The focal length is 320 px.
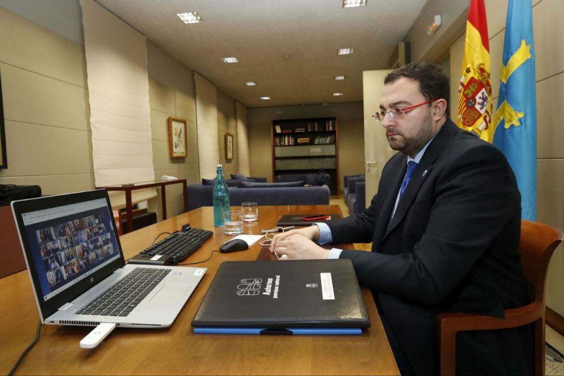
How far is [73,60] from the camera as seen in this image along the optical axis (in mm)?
3309

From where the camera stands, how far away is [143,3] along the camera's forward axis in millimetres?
3643

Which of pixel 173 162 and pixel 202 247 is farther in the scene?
pixel 173 162

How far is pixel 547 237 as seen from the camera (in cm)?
93

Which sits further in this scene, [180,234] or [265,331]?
[180,234]

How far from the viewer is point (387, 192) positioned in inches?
51.3

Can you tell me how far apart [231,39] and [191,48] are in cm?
79

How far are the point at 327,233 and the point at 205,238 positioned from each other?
502mm

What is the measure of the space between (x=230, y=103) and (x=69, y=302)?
327 inches

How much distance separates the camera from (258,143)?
1038 cm

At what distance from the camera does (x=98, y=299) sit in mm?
709

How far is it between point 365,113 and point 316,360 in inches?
185

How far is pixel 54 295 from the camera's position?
0.65m

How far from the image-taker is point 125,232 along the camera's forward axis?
3764mm

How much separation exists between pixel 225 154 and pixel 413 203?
728 cm

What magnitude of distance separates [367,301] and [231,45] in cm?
494

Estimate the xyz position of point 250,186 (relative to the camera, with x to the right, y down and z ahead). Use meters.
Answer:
(-0.44, -0.03, 4.42)

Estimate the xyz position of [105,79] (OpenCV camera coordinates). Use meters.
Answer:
(-2.07, -1.28, 3.74)

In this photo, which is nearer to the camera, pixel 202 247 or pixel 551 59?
pixel 202 247

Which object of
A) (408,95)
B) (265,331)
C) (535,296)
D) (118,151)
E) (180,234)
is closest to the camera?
(265,331)

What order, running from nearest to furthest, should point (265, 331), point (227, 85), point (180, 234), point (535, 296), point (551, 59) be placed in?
point (265, 331), point (535, 296), point (180, 234), point (551, 59), point (227, 85)

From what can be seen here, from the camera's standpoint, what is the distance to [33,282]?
1.95 ft

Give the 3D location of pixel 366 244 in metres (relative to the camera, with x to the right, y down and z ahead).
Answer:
(0.95, 0.64, 3.60)
